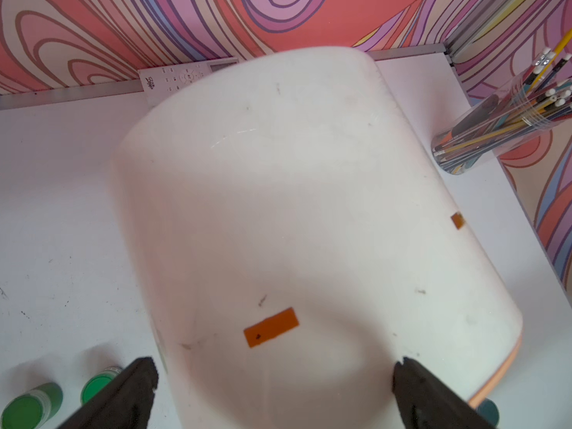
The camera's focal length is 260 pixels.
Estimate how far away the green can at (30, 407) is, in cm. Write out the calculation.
True size: about 3.1 cm
Opposite edges: (21, 395), (42, 424)
Size in the image = sqrt((42 - 21)^2 + (424 - 395)^2) = 36 px
Depth = focal length * true size / size in the image = 260 * 3.1 / 36 = 22.4 cm
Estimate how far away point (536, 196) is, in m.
0.532
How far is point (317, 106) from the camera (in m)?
0.126
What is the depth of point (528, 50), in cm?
48.7
